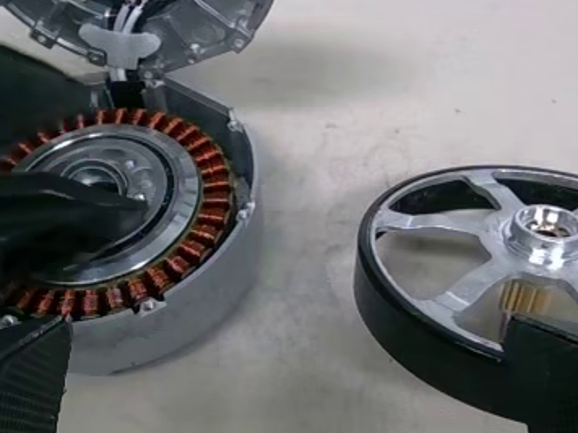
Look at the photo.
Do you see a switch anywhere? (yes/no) No.
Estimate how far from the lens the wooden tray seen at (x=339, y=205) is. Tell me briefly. This photo doesn't show any wooden tray.
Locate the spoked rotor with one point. (x=551, y=273)
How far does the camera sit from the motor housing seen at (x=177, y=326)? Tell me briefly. About 15.9 cm from the camera.
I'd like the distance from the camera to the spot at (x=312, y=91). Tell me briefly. About 23.8 cm from the camera.
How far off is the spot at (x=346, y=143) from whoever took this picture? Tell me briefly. The spot at (x=346, y=143) sits about 22.1 cm away.
